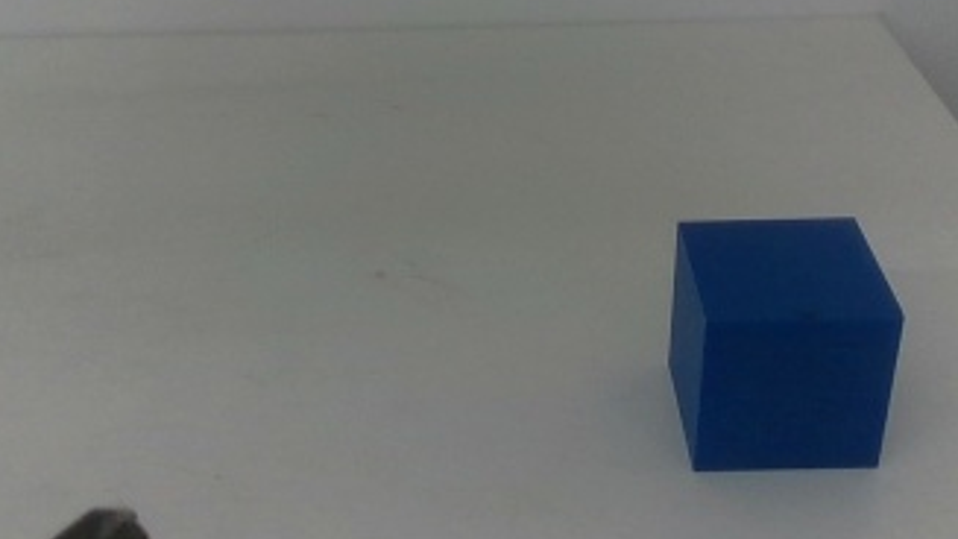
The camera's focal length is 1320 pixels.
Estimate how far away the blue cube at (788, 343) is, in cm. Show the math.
Physical size ~ 6.9 cm
Opposite edges: (788, 221), (788, 467)
Apparent size = 467 - 221 = 246 px
Depth = focal length * physical size / apparent size = 1320 * 6.9 / 246 = 37.0 cm
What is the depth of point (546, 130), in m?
0.55
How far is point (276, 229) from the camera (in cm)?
48.0
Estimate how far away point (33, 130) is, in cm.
54.7
